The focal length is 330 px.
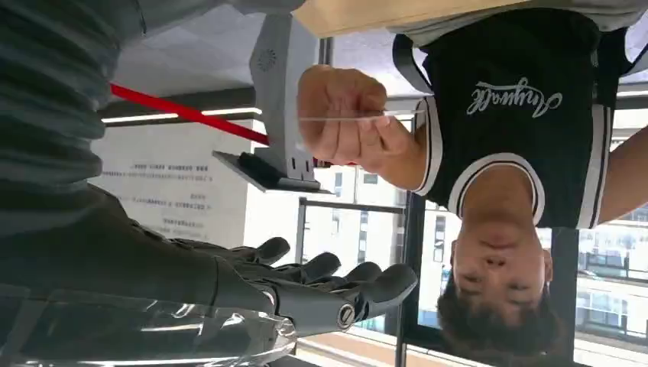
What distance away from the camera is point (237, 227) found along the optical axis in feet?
11.31

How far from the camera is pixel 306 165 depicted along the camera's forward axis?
56.10 inches

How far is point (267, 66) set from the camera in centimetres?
138.6

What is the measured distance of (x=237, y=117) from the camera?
356.4 centimetres

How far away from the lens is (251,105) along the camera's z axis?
352.7cm

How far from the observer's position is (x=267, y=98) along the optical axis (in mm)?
1373

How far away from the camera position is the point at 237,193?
3.49 metres

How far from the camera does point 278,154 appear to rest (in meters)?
1.32

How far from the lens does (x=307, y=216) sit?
4.28 meters
